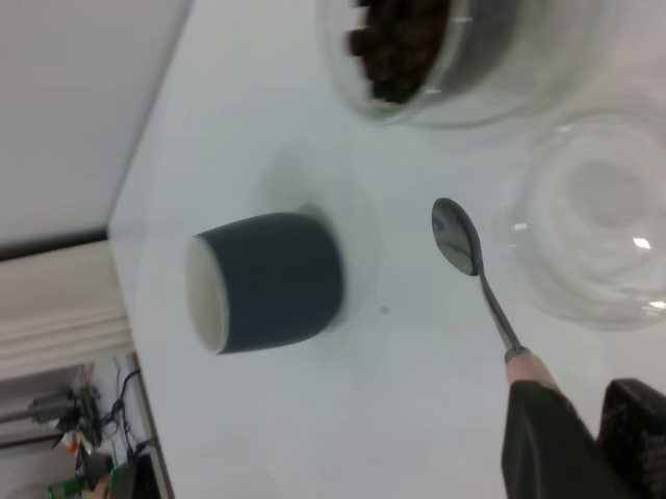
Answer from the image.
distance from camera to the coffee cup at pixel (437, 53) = 233 millimeters
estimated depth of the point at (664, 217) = 238 millimeters
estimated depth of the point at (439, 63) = 222 millimeters
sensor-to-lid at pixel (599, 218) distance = 261 millimeters
